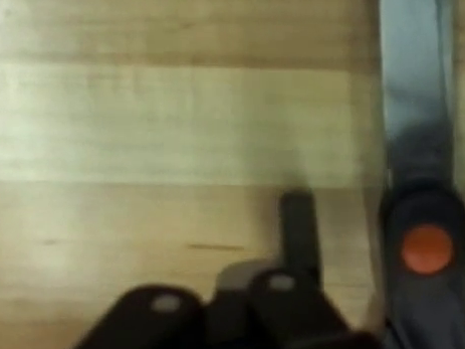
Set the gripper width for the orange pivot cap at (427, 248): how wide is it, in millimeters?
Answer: 11
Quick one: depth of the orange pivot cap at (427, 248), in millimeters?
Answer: 153
